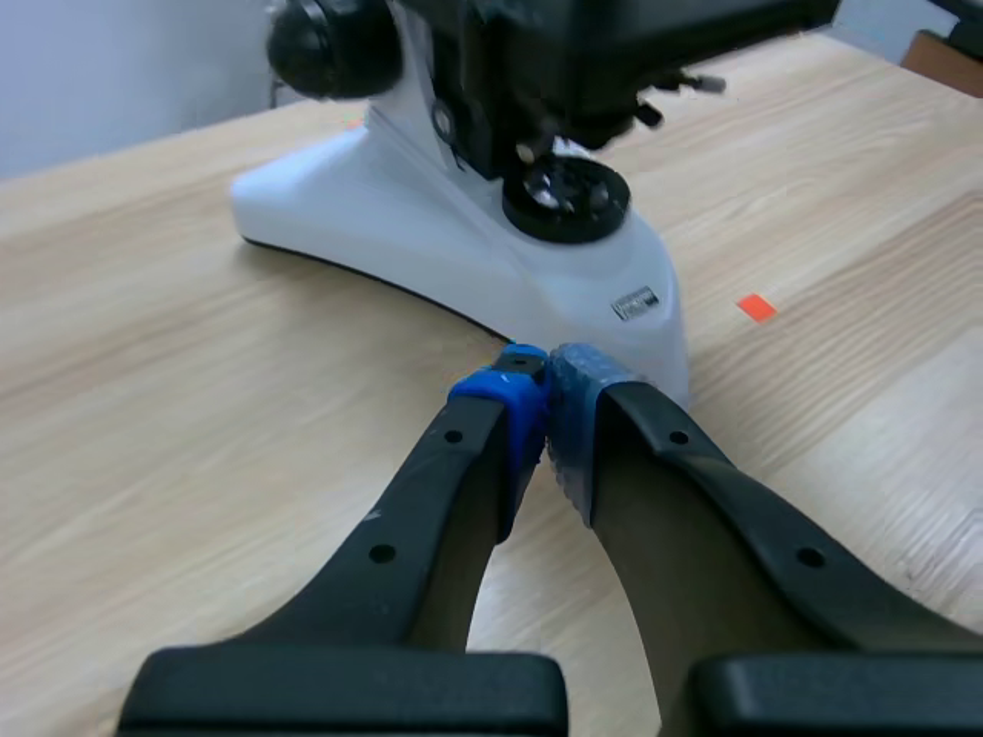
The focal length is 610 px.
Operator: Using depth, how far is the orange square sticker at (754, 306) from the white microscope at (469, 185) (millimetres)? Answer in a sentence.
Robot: The straight-line distance between the orange square sticker at (754, 306) and the white microscope at (469, 185) is 196mm.
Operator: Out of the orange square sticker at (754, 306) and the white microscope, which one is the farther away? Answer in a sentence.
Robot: Comparing how far the orange square sticker at (754, 306) and the white microscope are from the camera, the farther is the orange square sticker.
